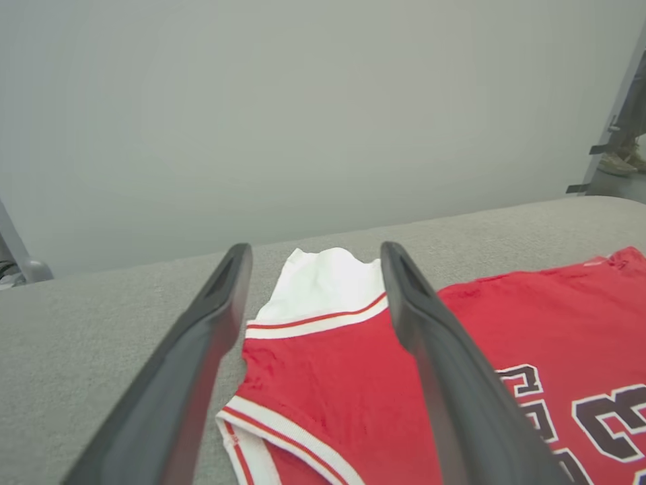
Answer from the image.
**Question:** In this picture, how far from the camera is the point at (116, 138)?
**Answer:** 50.3 centimetres.

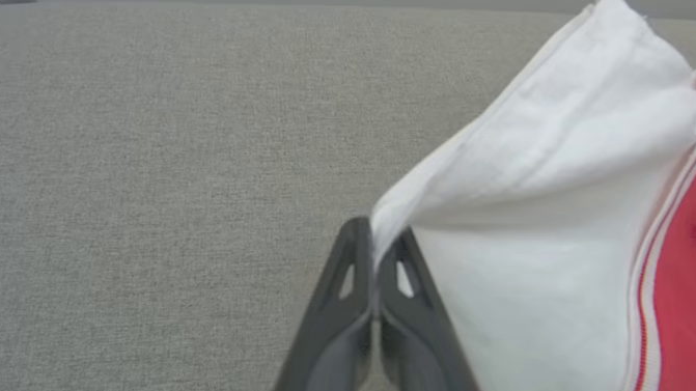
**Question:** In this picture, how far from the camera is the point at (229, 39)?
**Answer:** 38.3 centimetres.

